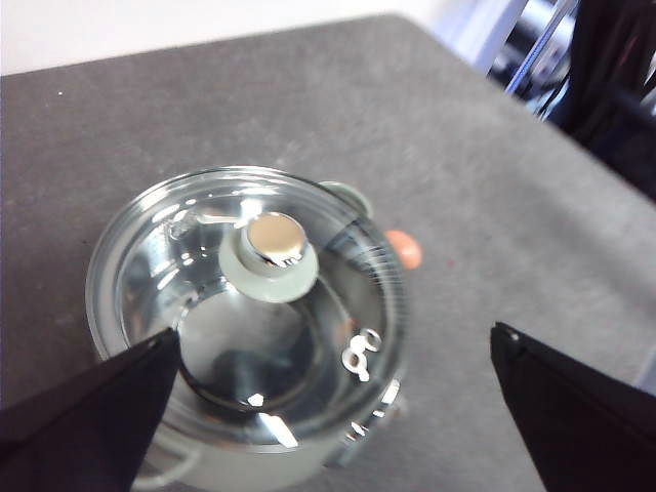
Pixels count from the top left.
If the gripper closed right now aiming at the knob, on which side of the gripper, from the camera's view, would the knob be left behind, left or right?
left
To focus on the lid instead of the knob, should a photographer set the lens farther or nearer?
farther
